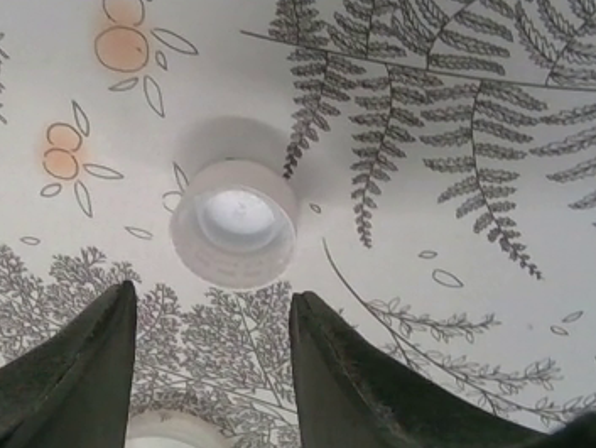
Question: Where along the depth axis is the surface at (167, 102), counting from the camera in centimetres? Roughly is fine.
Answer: 16 cm

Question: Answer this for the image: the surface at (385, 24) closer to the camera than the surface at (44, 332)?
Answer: yes

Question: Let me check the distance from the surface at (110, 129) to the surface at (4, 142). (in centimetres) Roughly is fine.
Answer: 3 cm

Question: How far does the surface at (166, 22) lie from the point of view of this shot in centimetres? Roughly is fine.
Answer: 14 cm

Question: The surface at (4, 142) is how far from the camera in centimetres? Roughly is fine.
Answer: 16 cm

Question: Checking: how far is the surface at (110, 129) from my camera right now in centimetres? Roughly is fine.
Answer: 16 cm

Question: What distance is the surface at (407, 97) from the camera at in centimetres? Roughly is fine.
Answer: 15 cm

